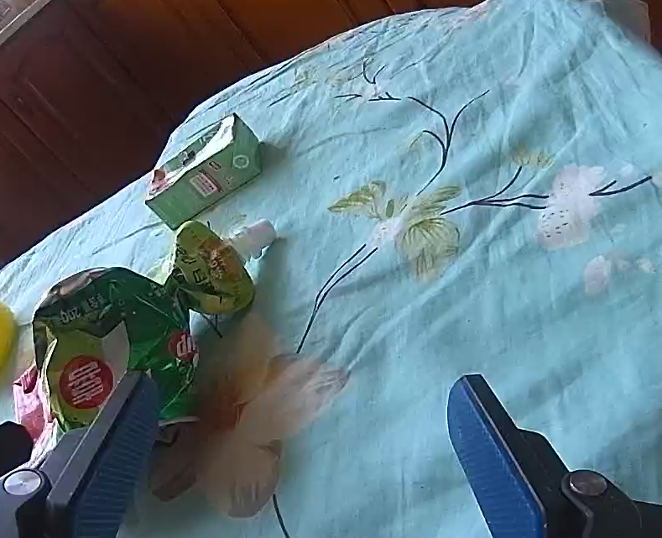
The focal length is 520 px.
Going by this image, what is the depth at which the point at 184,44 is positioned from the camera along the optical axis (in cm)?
124.6

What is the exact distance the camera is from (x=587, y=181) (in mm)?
194

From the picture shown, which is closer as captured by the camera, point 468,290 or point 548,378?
point 548,378

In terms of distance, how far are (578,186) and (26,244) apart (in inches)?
57.06

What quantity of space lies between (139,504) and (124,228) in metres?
0.28

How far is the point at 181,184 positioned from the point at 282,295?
0.15 meters

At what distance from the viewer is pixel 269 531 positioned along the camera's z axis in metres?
0.17

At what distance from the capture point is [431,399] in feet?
0.57

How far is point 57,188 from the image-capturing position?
4.380ft

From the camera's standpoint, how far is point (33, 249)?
57.1 centimetres

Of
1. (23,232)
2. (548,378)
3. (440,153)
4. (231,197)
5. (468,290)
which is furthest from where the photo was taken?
(23,232)

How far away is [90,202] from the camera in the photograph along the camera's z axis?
4.649ft

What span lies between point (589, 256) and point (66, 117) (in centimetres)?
150.9

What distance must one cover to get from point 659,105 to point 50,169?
1.49 m

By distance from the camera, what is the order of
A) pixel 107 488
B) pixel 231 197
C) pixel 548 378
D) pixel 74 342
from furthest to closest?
pixel 231 197
pixel 74 342
pixel 548 378
pixel 107 488

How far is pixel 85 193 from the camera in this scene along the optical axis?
4.601 feet

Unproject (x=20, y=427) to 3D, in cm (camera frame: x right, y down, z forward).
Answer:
(-13.0, 6.9, 18.3)

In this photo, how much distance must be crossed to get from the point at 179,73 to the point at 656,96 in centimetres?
138.3

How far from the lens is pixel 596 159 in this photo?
0.20 m

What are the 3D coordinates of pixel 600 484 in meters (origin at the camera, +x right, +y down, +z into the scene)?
(0.048, 0.038, 0.077)

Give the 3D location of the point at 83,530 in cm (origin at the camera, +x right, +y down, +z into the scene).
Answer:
(-4.1, 4.6, 7.3)

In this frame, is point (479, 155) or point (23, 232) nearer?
point (479, 155)

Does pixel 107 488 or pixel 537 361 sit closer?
pixel 107 488
